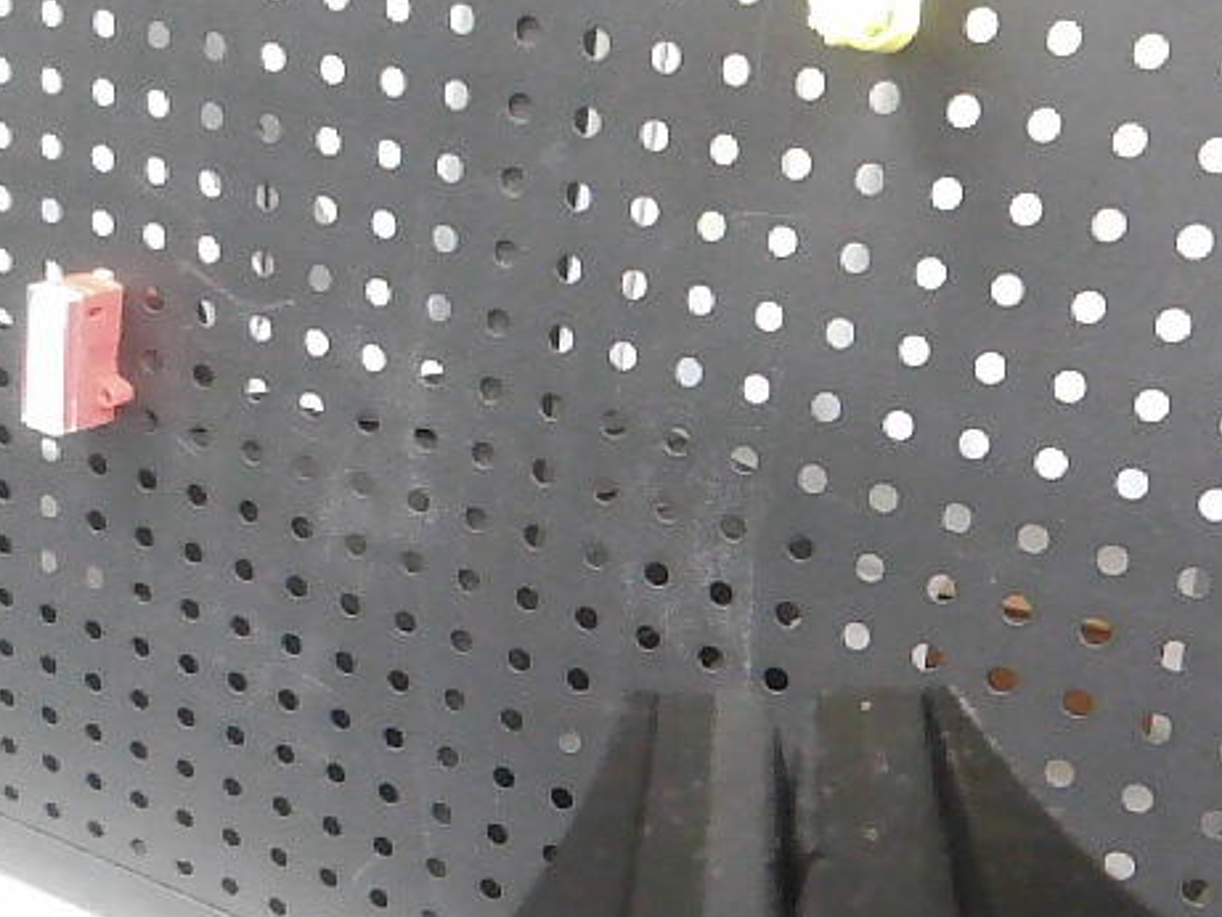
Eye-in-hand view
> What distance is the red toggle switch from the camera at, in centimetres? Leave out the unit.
32.3
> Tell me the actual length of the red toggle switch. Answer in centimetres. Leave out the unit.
4.0
